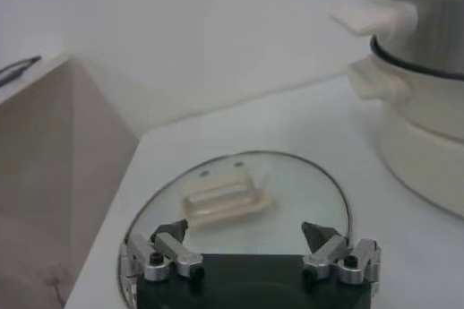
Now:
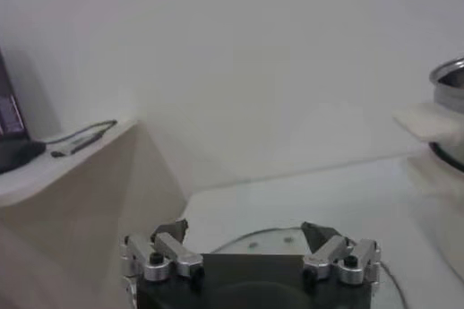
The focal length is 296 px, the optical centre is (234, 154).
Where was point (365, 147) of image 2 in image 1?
[317, 66]
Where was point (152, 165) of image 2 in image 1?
[95, 106]
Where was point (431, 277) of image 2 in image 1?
[373, 181]
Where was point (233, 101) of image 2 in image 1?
[172, 25]
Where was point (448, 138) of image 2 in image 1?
[384, 27]
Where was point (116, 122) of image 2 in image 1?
[39, 58]
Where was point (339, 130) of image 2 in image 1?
[288, 49]
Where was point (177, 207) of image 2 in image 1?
[131, 148]
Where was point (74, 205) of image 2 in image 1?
[18, 159]
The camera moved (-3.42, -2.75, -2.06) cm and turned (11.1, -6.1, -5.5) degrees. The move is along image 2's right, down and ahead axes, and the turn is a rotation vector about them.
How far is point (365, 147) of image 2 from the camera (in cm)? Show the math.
Match in image 1: (317, 66)
Lens distortion: small
Without the rotation = (317, 66) rotated by (-11.1, 6.1, 5.5) degrees = (354, 133)
Shift in y = 133 − 147 = -14 px
Pixels from centre = 133 − 154 = -21 px
Depth = (focal length × move down − pixels from centre × move ahead) / shift = (296 × (-2.75) − (-21) × (-2.06)) / (-14) = (-814 − 43.26) / (-14) = -857.26 / (-14) = 61.2 cm
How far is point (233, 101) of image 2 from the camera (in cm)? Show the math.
Match in image 1: (172, 25)
Lens distortion: small
Without the rotation = (172, 25) rotated by (-11.1, 6.1, 5.5) degrees = (216, 87)
Shift in x = 216 − 233 = -17 px
Pixels from centre = 216 − 234 = -18 px
Depth = (focal length × move right − pixels from centre × move ahead) / shift = (296 × (-3.42) − (-18) × (-2.06)) / (-17) = (-1012.32 − 37.08) / (-17) = -1049.4 / (-17) = 61.7 cm
